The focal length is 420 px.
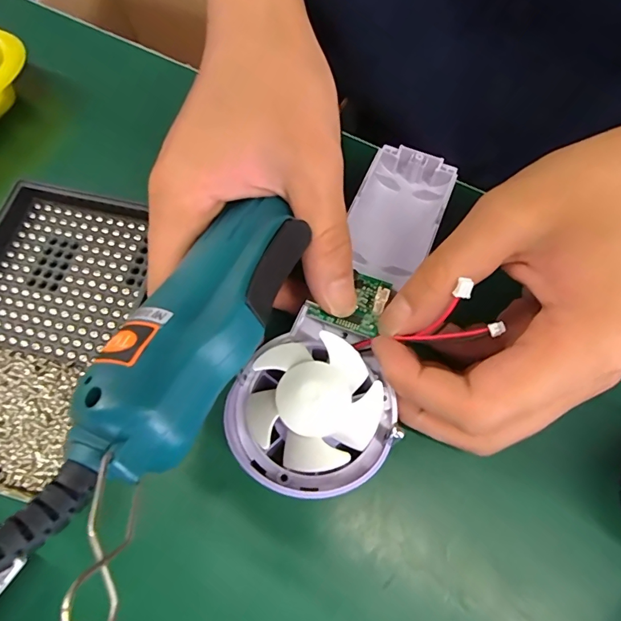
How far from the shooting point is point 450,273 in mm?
156

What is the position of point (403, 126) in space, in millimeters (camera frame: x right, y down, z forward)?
(57, -114, 262)

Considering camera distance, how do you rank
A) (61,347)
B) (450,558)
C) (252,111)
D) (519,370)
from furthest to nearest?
1. (61,347)
2. (450,558)
3. (252,111)
4. (519,370)

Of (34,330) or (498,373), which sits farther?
(34,330)

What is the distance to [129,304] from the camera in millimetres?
202

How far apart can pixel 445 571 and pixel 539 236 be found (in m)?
0.136

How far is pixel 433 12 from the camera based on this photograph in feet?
0.733

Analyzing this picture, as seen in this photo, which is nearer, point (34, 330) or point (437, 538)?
point (437, 538)

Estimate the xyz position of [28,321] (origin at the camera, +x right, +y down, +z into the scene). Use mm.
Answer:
(-133, 5, 200)

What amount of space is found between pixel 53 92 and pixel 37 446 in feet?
0.755

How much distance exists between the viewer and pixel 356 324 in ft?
0.587

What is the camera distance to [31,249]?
0.705 ft

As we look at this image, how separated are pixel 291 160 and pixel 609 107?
18.6 cm

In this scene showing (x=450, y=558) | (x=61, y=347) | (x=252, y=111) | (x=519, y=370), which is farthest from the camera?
(x=61, y=347)

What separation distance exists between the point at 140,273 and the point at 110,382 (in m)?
0.108

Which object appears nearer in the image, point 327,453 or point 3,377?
point 327,453

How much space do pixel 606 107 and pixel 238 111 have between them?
0.661 ft

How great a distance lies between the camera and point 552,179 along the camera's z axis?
5.75 inches

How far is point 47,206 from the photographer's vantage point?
22.3 centimetres

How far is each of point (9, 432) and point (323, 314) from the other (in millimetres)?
140

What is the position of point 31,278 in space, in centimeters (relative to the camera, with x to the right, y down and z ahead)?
(-13.7, -1.6, 20.9)

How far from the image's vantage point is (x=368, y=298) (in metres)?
0.185

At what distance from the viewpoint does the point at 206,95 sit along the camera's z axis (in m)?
0.159
